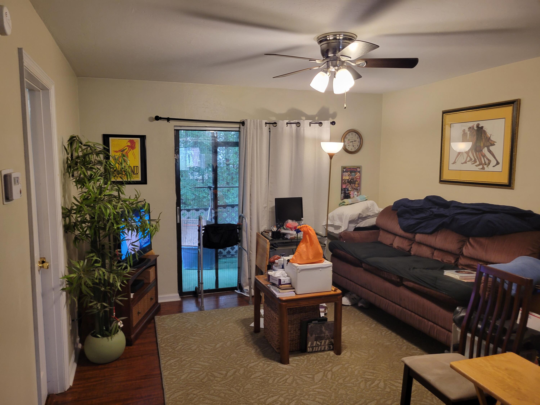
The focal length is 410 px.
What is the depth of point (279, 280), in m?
3.297
